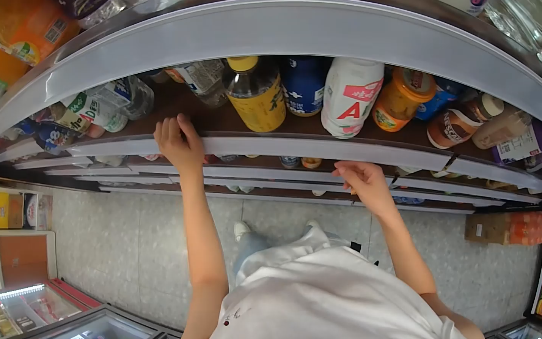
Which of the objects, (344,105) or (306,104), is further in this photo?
(306,104)

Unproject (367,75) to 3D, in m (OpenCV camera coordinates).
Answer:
(0.092, -0.092, 0.199)

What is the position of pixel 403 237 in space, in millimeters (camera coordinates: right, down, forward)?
(222, 109, 333)

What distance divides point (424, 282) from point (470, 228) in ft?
4.656

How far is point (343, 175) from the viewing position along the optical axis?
0.376 metres

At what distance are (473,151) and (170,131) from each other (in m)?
0.542

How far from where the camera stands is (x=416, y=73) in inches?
8.90

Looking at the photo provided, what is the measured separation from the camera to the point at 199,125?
414 millimetres

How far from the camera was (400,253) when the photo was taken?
34.2cm

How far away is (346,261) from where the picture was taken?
34.8 cm

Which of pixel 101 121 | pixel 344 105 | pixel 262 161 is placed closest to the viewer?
pixel 344 105

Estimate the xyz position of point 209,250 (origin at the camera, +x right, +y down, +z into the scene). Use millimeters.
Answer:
(-109, 141, 385)

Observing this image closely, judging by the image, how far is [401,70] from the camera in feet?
0.755

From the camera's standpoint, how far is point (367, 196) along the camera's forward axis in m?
0.349

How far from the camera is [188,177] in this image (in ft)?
1.271

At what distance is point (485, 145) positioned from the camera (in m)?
0.288

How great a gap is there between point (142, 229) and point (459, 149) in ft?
6.326

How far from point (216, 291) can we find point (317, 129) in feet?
1.010

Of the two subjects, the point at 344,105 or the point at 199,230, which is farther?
the point at 199,230

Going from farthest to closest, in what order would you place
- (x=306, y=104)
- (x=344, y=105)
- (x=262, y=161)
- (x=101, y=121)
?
1. (x=262, y=161)
2. (x=101, y=121)
3. (x=306, y=104)
4. (x=344, y=105)

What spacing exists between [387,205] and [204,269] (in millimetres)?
328

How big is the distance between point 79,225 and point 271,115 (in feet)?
8.534
